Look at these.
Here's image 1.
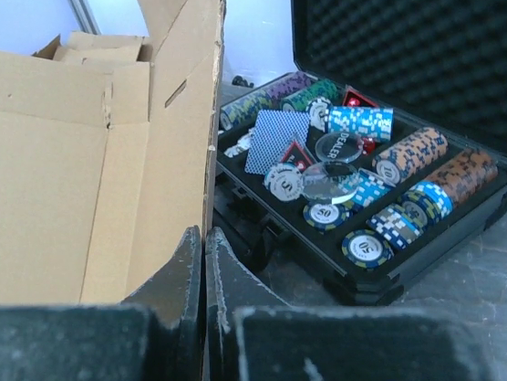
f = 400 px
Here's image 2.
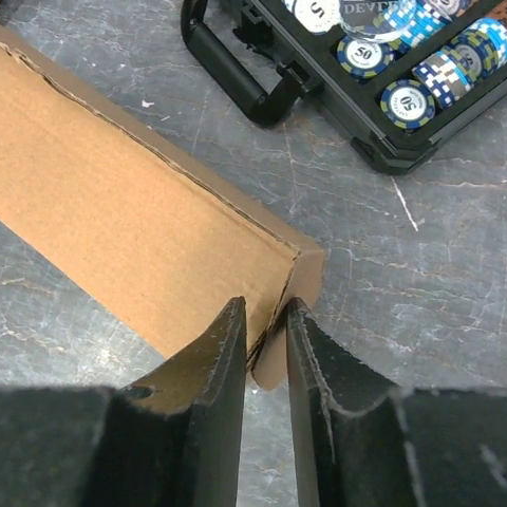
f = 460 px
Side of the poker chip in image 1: right.
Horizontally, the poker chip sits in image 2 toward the right.
